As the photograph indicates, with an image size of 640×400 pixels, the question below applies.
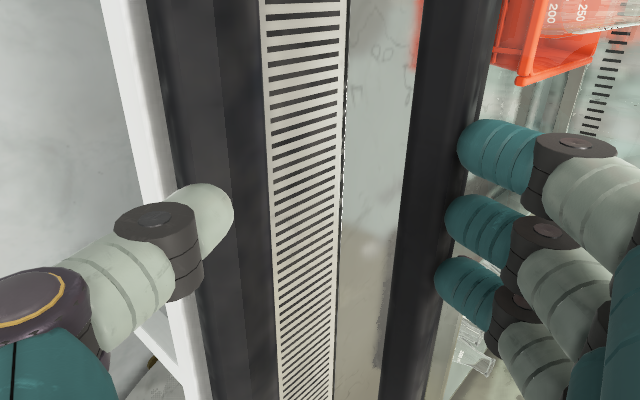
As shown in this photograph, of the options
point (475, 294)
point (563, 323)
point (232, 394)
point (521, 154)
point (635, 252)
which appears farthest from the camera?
point (232, 394)

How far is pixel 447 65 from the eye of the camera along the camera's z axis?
6.65 inches

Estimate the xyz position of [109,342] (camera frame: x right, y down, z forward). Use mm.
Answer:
(-69, 47, 136)

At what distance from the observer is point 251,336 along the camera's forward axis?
0.317 metres

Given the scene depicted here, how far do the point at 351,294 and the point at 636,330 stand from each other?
1.296 feet

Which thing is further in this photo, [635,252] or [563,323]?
[563,323]

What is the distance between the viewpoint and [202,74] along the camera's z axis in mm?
219

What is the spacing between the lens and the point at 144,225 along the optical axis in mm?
161

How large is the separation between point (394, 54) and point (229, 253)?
0.758 feet

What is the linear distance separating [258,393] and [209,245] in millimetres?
222

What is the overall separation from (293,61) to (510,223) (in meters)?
0.185

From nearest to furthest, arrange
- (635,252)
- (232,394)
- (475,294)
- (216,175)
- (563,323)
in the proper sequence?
(635,252)
(563,323)
(475,294)
(216,175)
(232,394)

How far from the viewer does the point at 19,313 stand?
11.3cm

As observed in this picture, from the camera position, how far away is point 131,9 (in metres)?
0.238

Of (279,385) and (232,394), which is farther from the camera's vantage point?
(279,385)

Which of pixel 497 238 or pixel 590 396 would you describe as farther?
pixel 497 238

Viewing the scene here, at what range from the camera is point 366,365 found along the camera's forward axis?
560 millimetres

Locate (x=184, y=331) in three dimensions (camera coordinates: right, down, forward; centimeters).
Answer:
(-11.7, 11.3, 35.5)

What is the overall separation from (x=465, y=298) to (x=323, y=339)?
282 mm

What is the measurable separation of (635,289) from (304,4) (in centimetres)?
25.6

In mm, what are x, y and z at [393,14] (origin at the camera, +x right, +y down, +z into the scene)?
(63, -158, 351)

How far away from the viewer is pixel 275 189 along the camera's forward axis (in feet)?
1.039

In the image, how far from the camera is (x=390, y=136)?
0.412 meters
